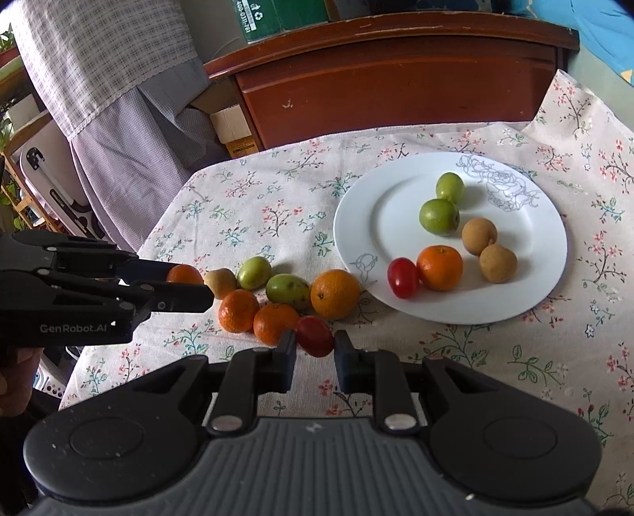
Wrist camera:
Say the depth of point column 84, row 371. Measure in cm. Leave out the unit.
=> 22.9
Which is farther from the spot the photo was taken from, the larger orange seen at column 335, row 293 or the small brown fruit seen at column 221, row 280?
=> small brown fruit
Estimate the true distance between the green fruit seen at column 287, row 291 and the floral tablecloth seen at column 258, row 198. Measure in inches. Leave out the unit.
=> 7.1
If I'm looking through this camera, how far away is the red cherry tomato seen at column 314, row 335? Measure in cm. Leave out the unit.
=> 14.0
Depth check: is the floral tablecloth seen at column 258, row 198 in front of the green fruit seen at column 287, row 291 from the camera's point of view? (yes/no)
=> no
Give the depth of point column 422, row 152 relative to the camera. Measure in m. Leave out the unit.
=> 0.299
